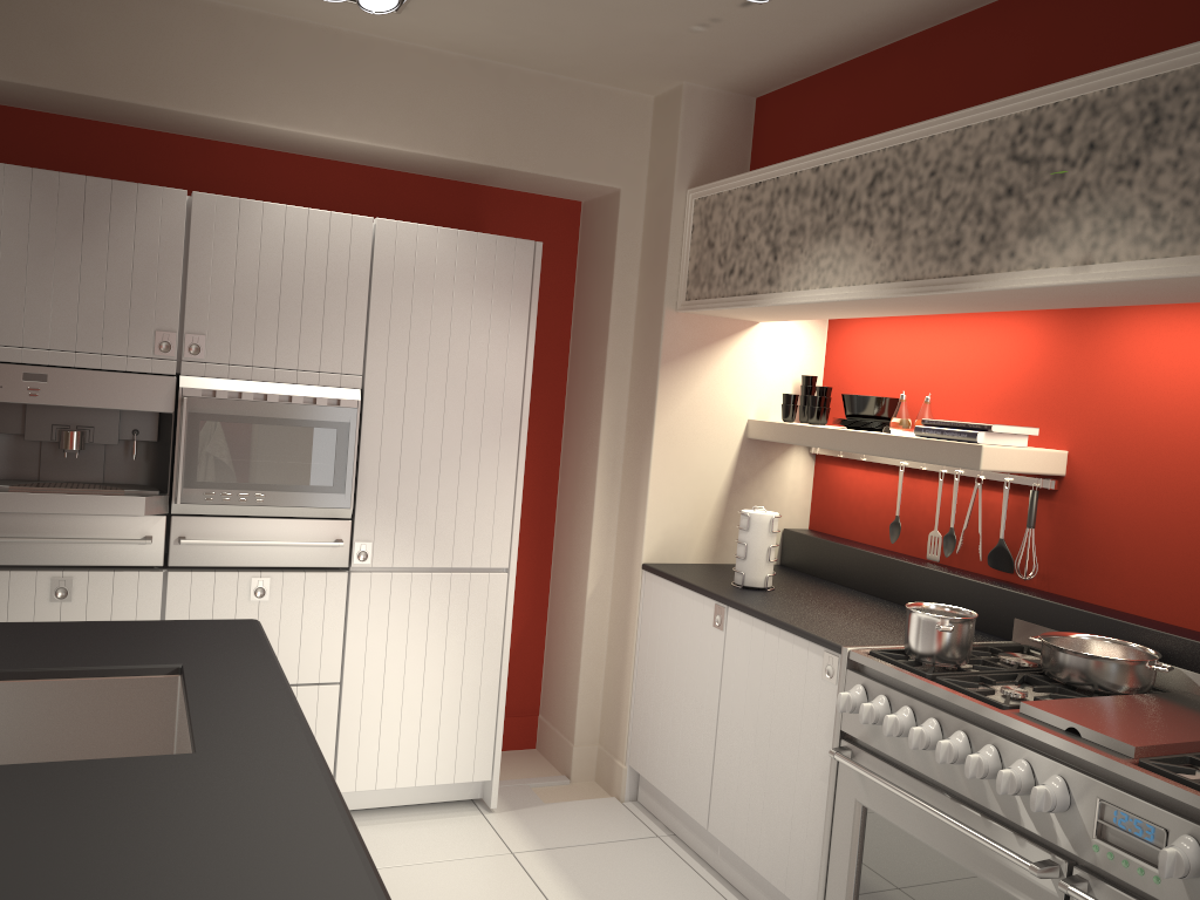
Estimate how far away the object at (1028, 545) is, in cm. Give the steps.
Edge pixels: (1030, 489), (1030, 579)
Actual size ~ 30.4 cm
Size in the image = 579 - 489 = 90 px
Focal length ~ 1040 px
Depth = focal length * actual size / size in the image = 1040 * 30.4 / 90 = 351.3 cm
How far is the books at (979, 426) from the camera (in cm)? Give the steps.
Edge pixels: (921, 422), (1039, 431)
Actual size ~ 40.1 cm
Size in the image = sqrt((1039 - 921)**2 + (431 - 422)**2) = 118 px
Depth = focal length * actual size / size in the image = 1040 * 40.1 / 118 = 353.4 cm
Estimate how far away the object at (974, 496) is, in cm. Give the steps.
Edge pixels: (982, 475), (980, 560)
Actual size ~ 30.5 cm
Size in the image = sqrt((982 - 980)**2 + (560 - 475)**2) = 85 px
Depth = focal length * actual size / size in the image = 1040 * 30.5 / 85 = 373.2 cm
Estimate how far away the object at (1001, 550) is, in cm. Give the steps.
Edge pixels: (1005, 479), (1009, 573)
Actual size ~ 32.8 cm
Size in the image = sqrt((1009 - 1005)**2 + (573 - 479)**2) = 94 px
Depth = focal length * actual size / size in the image = 1040 * 32.8 / 94 = 362.9 cm
